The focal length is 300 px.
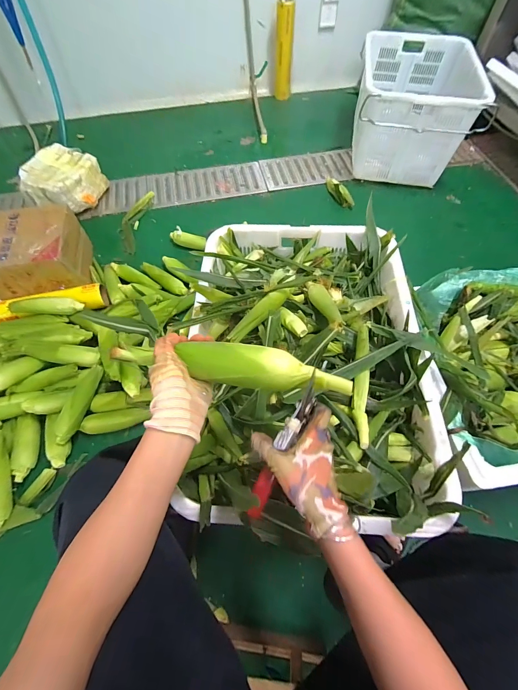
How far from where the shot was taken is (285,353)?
376 millimetres

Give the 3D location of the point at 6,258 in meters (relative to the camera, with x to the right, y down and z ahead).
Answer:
(-0.803, -0.274, 0.937)

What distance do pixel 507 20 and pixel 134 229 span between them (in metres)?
1.938

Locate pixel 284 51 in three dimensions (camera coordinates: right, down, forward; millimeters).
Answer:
(139, -1621, 1628)

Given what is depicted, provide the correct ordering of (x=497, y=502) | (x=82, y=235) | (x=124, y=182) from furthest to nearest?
(x=124, y=182) > (x=82, y=235) > (x=497, y=502)

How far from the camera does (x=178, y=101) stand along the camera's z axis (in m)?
1.730

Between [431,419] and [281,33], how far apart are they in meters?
2.087

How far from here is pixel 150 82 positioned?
166.0 centimetres

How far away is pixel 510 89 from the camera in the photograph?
134.1 cm

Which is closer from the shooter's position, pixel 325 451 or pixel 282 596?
pixel 325 451

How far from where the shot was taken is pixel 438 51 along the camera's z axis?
4.680 ft

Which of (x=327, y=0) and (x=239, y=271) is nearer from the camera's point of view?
(x=239, y=271)

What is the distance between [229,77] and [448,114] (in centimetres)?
129.8

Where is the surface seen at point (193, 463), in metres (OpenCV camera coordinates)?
(-0.103, 0.186, 0.462)

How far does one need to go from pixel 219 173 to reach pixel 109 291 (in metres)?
0.824

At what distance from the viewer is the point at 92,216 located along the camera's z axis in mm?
1349

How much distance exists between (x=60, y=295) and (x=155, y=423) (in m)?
0.873

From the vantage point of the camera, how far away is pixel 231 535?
73.9 centimetres

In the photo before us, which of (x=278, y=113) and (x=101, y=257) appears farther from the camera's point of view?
(x=278, y=113)

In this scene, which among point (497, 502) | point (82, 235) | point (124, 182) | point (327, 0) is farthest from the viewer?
point (327, 0)

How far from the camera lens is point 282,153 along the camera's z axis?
5.325 ft

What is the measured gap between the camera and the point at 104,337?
0.890m

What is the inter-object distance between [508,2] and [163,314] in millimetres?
2032
